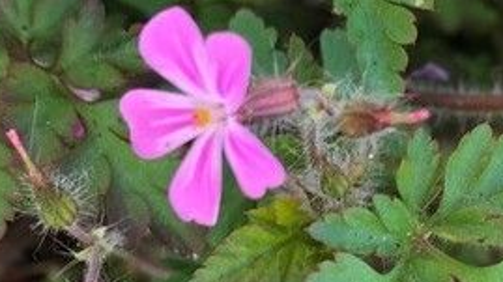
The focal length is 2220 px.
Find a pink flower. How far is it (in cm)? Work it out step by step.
Position in the image: (199, 114)
Endpoints: (169, 10), (215, 221)
Size in the image = √((215 − 169)² + (221 − 10)²) = 216 px
True size ≈ 1.7 cm
Depth = focal length × true size ÷ size in the image = 2220 × 1.7 ÷ 216 = 17.5 cm
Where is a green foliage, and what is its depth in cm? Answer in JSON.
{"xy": [425, 281], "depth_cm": 18.6}
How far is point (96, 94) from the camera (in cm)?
20.0
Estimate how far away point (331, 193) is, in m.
0.187
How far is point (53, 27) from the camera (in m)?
0.203
